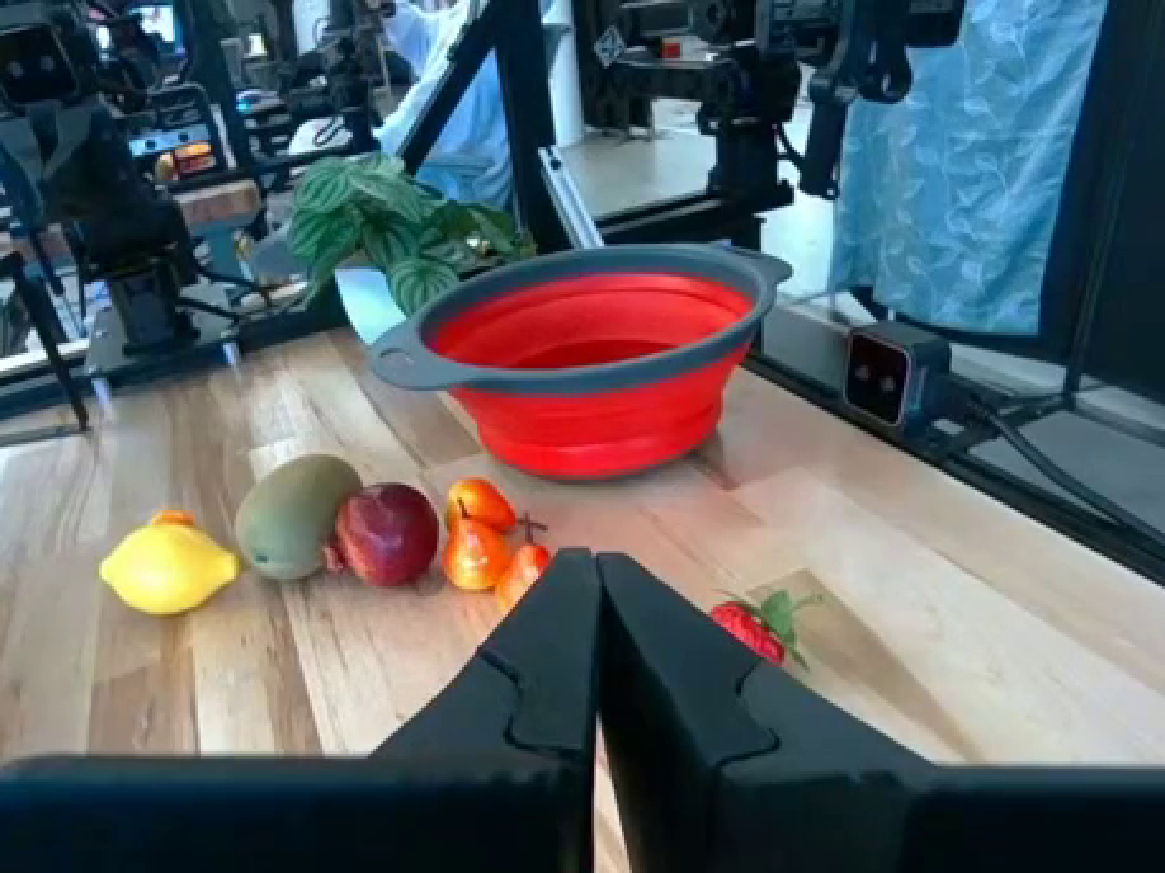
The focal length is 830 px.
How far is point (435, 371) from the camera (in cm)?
40.0
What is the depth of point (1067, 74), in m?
2.162
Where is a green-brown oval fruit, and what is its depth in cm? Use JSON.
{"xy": [290, 506], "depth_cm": 39.1}
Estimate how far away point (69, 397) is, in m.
0.645
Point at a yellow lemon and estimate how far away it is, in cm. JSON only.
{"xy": [166, 569], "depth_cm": 38.8}
